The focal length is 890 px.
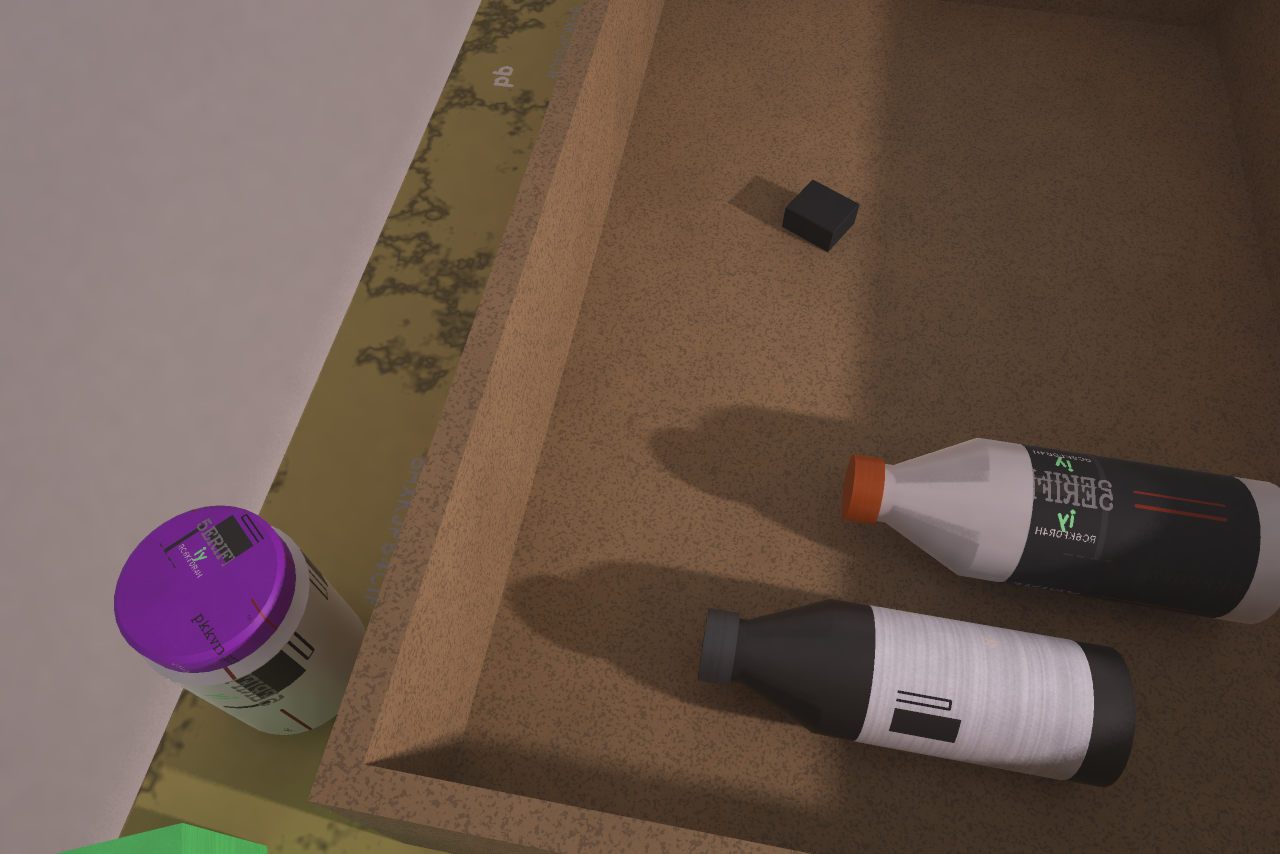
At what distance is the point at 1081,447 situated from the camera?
448 mm

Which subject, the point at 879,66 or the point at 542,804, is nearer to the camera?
the point at 542,804

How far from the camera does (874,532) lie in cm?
42.5

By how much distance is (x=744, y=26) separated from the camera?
2.021 feet

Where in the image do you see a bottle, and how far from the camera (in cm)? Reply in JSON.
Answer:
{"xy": [1083, 525], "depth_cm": 36.3}

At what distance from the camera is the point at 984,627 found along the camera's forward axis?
0.357 m

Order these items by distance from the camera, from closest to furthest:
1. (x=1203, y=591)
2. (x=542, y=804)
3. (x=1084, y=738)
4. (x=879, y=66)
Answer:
1. (x=542, y=804)
2. (x=1084, y=738)
3. (x=1203, y=591)
4. (x=879, y=66)

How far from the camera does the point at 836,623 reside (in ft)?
1.145

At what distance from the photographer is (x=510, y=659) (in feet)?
1.296

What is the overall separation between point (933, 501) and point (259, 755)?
1.001 feet

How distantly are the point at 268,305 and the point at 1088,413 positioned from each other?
1193mm

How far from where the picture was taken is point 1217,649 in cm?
39.6

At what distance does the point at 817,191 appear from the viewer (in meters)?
0.514

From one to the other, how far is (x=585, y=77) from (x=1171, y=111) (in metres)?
0.399

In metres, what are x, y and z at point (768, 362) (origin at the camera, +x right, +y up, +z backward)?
(0.068, 0.034, -0.475)

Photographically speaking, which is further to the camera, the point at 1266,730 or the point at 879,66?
the point at 879,66

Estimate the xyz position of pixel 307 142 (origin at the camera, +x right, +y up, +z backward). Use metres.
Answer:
(-0.564, 0.482, -1.514)

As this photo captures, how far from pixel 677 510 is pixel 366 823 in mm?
196
